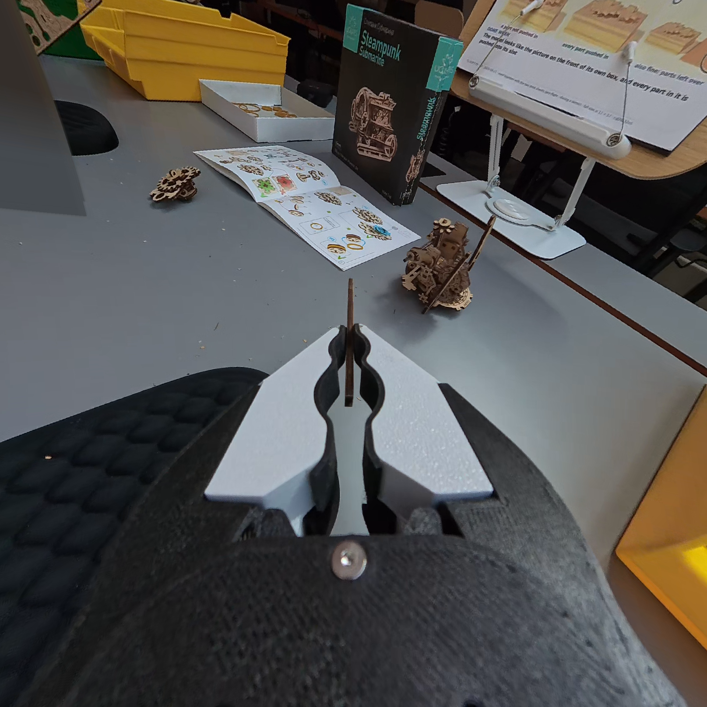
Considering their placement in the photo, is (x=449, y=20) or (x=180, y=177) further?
(x=449, y=20)

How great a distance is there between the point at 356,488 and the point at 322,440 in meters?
0.112

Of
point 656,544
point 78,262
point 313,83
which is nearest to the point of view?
point 656,544

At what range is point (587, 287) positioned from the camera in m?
0.391

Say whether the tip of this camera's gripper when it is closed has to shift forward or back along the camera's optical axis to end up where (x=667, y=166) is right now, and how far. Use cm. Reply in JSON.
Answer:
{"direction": "forward", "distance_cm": 14.0}

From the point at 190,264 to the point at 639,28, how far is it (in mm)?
494

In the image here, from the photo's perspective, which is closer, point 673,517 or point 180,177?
point 673,517

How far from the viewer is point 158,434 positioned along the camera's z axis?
0.153 metres

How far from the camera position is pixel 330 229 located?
35.0cm

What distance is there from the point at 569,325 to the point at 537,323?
0.138 feet

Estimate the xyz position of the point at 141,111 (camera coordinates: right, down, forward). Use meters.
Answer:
(-0.333, -0.381, 0.465)

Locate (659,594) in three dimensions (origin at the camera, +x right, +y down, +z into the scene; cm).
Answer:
(16.6, 13.1, 16.1)

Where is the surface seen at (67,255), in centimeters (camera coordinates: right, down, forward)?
(-23.4, -8.1, 24.3)

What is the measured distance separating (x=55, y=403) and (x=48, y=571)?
9.6cm

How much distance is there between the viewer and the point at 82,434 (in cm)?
14.5

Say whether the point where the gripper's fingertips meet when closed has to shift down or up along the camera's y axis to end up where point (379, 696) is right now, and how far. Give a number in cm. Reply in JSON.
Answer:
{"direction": "down", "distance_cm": 5.6}

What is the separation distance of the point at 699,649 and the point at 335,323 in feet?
0.940

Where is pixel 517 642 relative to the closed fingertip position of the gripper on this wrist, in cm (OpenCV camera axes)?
(2.5, 5.4, -11.2)

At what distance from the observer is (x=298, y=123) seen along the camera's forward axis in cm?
49.3

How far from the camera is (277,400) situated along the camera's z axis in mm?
90

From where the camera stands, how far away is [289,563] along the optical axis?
5.0cm

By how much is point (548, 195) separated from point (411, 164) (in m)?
1.149

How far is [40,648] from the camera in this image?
0.102 meters

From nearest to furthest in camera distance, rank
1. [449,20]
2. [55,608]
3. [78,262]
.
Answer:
1. [55,608]
2. [78,262]
3. [449,20]

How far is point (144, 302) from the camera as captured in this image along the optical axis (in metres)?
0.229

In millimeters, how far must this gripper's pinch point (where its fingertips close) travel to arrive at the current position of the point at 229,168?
339

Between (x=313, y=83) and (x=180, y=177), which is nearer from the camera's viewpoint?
(x=180, y=177)
